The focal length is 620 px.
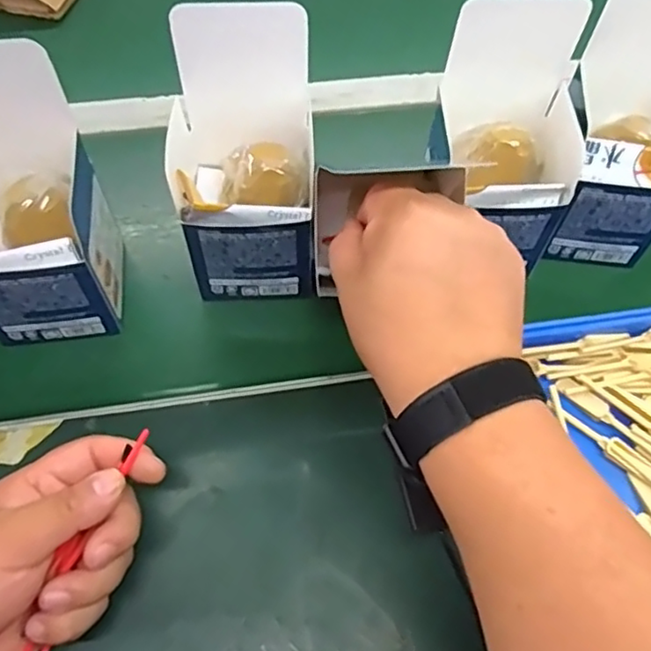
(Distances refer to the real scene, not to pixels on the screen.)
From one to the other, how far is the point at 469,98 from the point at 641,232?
0.16m

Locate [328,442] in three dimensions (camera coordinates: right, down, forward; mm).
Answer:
(2, 73, 403)

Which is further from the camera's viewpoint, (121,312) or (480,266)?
(121,312)

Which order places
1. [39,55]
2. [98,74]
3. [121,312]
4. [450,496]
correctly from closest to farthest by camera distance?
[450,496]
[39,55]
[121,312]
[98,74]

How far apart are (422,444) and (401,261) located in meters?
0.08

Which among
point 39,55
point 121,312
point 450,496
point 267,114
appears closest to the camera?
point 450,496

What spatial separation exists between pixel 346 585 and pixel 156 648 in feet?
0.36

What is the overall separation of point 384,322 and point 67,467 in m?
0.19

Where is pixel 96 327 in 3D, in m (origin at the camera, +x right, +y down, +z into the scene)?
(-0.159, 0.001, 0.436)

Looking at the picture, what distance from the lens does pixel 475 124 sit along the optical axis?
1.415 feet

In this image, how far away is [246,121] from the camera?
41.3 centimetres

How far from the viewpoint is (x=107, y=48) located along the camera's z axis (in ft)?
2.14

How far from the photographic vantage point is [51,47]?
621mm

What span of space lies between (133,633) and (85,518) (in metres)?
0.08

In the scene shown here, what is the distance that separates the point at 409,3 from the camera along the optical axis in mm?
746

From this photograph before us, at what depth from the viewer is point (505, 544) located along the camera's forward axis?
25.3 centimetres

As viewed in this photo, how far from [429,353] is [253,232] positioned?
0.535 feet

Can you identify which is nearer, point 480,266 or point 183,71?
point 480,266

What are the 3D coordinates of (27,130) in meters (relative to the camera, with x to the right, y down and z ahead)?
(-0.182, -0.120, 0.374)

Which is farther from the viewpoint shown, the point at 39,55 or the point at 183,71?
the point at 183,71

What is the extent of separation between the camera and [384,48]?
777 mm

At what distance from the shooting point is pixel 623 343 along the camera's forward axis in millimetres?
422

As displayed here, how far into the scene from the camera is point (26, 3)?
606mm
